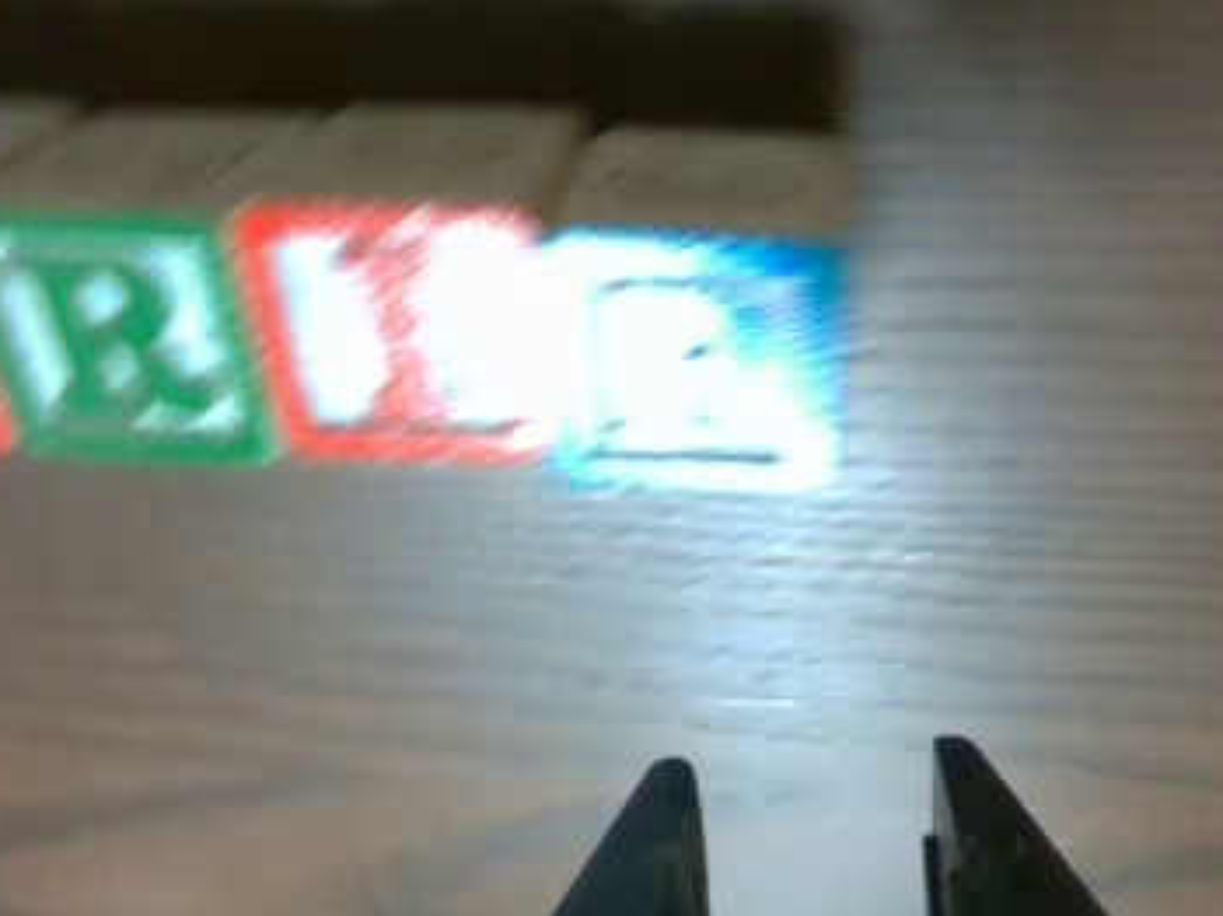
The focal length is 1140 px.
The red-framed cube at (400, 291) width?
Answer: 32 mm.
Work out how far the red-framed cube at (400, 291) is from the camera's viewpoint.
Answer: 113 mm.
